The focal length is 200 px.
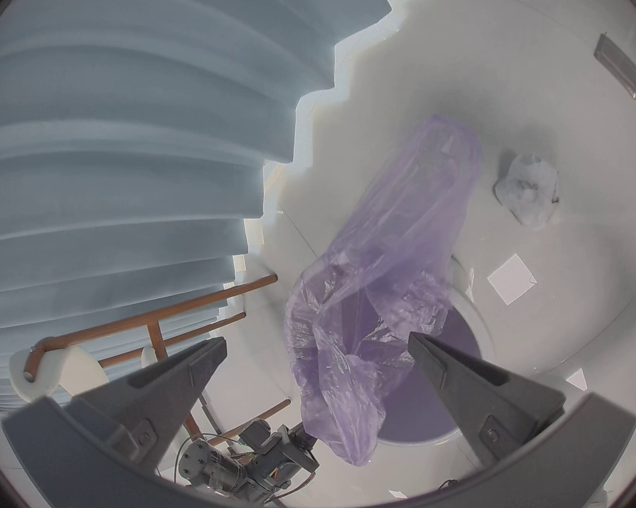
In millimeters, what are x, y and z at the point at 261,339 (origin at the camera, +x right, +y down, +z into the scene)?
(-237, 358, 774)

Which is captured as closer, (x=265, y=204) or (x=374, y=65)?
(x=374, y=65)

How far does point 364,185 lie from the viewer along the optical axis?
38.5 cm

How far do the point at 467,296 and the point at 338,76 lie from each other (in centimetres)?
54.6

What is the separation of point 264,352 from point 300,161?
0.748 metres

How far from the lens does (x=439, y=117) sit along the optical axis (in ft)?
0.862

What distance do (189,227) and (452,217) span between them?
0.632 m

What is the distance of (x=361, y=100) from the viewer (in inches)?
13.64

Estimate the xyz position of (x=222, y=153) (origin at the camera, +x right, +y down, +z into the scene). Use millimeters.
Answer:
(-232, -240, 413)

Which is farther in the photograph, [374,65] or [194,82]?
[374,65]

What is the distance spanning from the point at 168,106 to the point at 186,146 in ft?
0.372

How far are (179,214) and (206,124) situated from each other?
21.0 centimetres

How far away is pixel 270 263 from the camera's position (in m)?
0.646

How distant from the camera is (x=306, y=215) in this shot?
1.651 ft

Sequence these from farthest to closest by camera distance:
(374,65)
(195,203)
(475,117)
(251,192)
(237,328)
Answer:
(237,328) → (251,192) → (195,203) → (374,65) → (475,117)

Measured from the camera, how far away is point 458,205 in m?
0.280

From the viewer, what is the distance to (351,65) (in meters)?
0.335

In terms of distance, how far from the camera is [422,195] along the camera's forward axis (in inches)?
12.18

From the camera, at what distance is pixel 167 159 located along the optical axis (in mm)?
341

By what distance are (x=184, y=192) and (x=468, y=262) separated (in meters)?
0.594

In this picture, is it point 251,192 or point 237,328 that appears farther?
point 237,328

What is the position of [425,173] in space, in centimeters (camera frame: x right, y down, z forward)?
(19.0, -14.1, 30.3)

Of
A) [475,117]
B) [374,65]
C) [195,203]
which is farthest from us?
[195,203]
